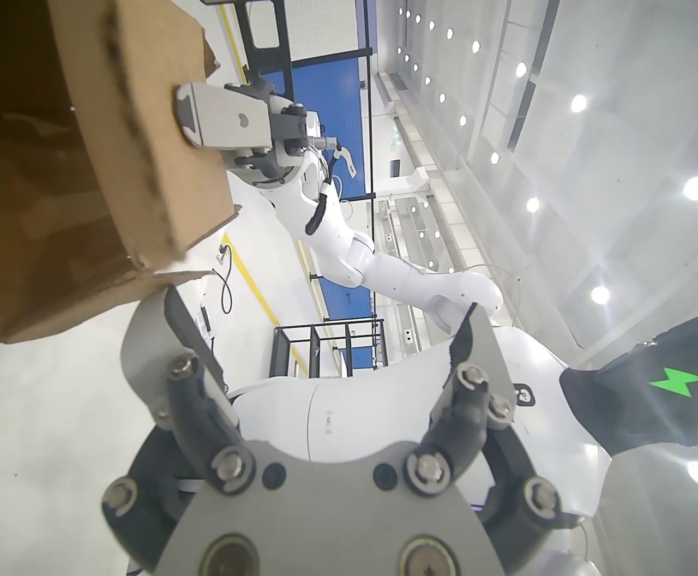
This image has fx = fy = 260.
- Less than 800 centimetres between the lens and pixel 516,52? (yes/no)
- yes
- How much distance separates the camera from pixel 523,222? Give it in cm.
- around 416.5 centimetres
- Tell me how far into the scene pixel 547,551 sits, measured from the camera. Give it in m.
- around 0.291 metres
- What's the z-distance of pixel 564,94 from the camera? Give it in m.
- around 3.120 metres
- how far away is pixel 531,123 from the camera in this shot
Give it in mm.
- around 3682 millimetres
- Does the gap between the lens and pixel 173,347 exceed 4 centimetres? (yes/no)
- yes
